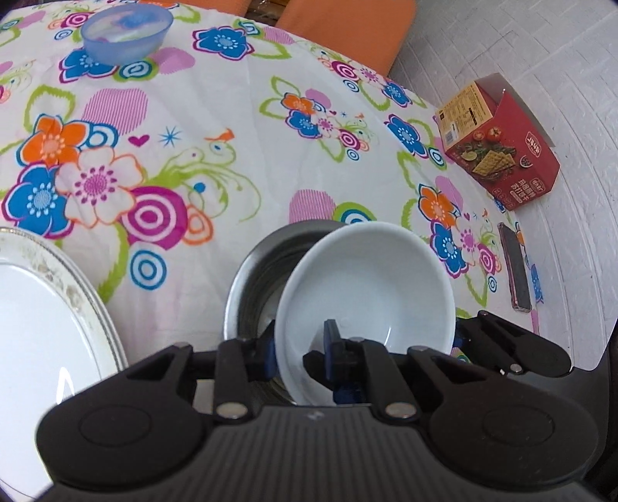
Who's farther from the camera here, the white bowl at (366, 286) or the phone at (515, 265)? The phone is further.
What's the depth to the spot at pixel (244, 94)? The depth is 10.0in.
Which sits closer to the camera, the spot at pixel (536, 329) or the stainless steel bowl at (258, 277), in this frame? Going with the stainless steel bowl at (258, 277).
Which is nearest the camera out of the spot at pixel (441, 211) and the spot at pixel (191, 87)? Looks like the spot at pixel (191, 87).
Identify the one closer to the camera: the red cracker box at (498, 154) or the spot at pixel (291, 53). I'd say the spot at pixel (291, 53).
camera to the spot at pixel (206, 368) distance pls Looks like 3.6in.
